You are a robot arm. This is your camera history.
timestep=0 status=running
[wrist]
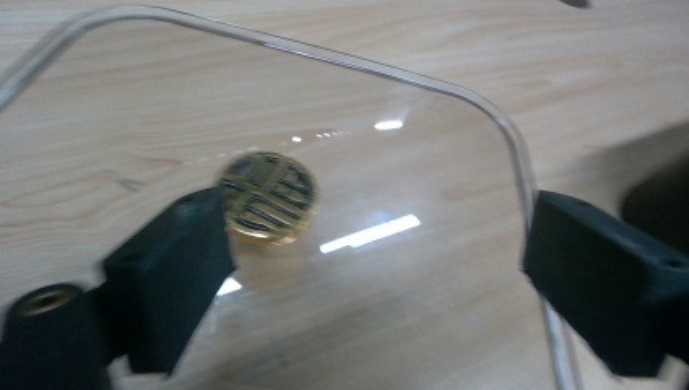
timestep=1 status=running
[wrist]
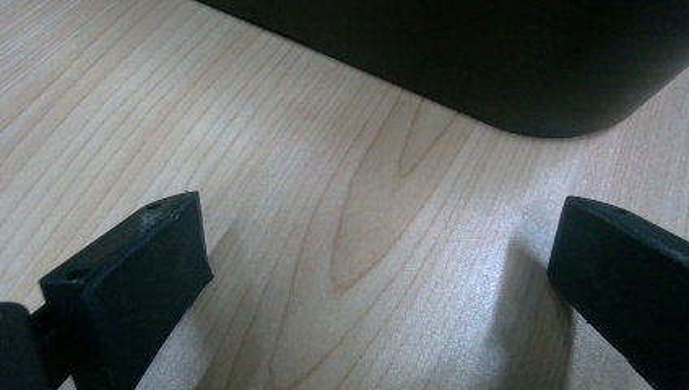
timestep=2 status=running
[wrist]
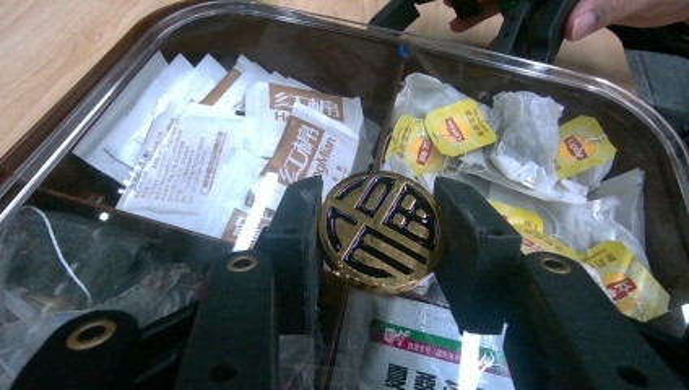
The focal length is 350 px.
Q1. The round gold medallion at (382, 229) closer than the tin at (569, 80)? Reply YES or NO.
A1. YES

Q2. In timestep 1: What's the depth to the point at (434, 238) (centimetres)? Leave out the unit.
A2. 9.9

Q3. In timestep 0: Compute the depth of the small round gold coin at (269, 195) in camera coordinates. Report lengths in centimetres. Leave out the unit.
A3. 11.2

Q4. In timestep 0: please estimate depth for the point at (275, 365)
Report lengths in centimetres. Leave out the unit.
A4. 11.7

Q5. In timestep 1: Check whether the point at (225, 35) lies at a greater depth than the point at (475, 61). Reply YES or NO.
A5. YES

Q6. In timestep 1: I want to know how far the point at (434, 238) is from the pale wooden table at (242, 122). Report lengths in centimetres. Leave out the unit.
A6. 7.0

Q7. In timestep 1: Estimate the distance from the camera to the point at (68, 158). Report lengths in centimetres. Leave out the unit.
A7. 10.9

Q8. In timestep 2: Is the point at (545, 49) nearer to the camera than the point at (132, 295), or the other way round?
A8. point at (132, 295)

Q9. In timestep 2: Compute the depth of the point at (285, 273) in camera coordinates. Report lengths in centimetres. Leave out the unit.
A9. 7.5

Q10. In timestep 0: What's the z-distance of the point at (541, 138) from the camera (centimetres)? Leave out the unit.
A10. 21.4

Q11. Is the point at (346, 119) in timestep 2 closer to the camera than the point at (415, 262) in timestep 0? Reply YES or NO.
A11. NO

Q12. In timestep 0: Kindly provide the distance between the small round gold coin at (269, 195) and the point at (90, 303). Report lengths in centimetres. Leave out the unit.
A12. 6.0

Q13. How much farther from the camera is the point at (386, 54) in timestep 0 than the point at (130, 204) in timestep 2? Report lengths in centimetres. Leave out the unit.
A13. 7.9

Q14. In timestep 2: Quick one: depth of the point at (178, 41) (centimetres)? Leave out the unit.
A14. 18.4

